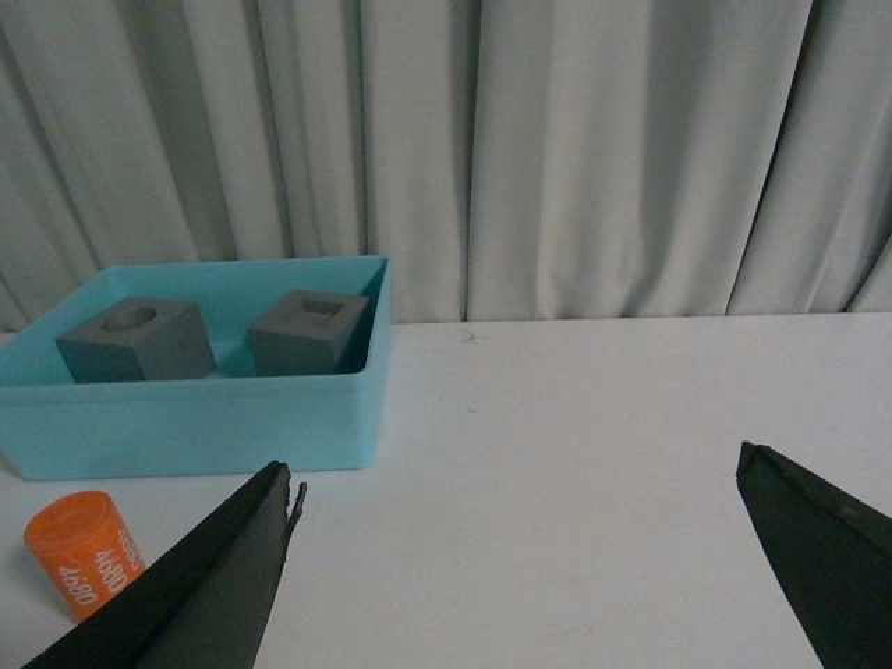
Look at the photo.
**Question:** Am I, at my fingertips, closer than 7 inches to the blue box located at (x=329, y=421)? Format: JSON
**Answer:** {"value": false}

